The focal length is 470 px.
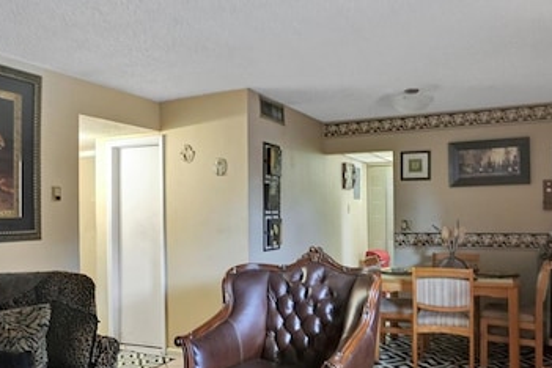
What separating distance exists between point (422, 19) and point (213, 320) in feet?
6.67

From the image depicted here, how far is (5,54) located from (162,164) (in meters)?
1.73

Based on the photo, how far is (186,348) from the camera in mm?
2313

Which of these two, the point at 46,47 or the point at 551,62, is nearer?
the point at 46,47

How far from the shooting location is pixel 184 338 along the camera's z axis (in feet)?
7.58

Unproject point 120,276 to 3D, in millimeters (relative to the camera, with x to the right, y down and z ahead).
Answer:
(-1609, 953, 4718)

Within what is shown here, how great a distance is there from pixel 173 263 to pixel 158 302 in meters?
0.43

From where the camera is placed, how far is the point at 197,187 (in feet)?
14.3

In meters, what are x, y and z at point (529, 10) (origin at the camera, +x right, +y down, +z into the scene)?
(1.34, -0.91, 2.67)

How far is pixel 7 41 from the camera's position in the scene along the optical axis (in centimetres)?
289

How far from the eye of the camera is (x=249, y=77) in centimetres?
386

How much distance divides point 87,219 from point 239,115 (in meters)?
2.22

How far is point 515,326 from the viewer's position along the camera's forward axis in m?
3.65

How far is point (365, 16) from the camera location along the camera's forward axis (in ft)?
8.82

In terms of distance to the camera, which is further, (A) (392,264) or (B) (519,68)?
(A) (392,264)

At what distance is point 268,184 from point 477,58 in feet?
6.59

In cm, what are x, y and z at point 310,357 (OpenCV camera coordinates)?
(19, 97, 257)

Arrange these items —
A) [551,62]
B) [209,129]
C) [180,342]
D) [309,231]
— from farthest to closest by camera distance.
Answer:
1. [309,231]
2. [209,129]
3. [551,62]
4. [180,342]

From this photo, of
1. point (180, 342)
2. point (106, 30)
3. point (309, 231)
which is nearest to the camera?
point (180, 342)

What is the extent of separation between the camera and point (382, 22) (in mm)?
2785

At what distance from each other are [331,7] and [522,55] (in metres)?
1.70

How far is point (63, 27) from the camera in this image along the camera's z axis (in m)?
2.71
